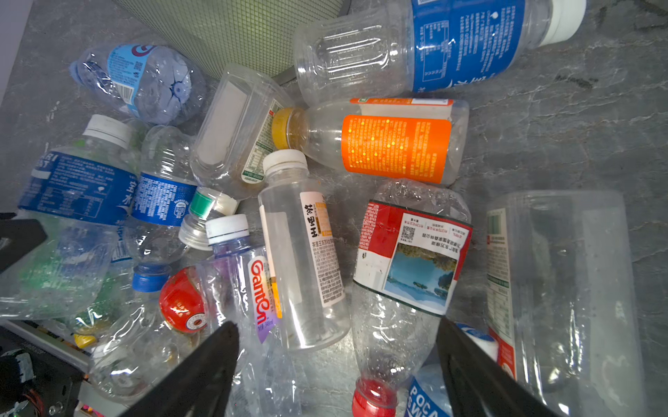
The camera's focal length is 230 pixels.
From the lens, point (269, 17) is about 197mm away.
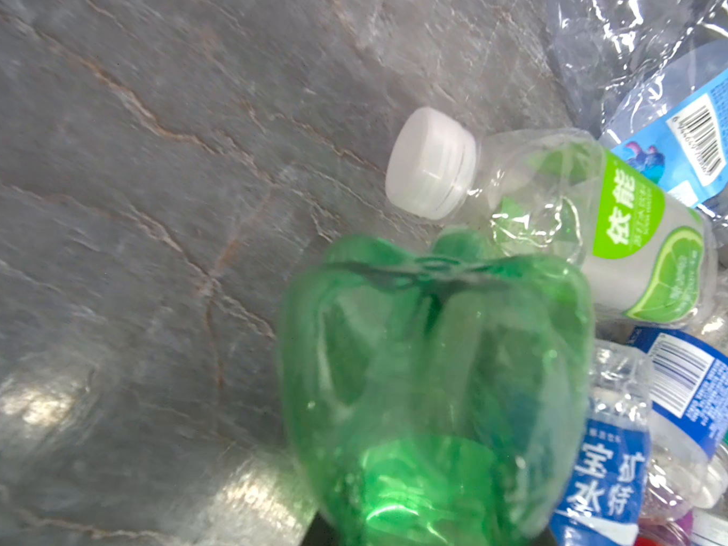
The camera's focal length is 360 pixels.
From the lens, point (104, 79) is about 121mm away.
